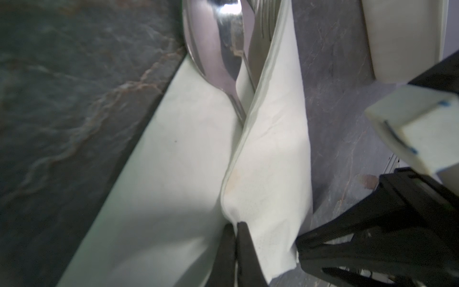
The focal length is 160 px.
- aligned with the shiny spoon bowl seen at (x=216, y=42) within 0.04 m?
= no
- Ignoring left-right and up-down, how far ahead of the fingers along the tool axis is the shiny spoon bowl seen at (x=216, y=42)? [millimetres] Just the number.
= 30
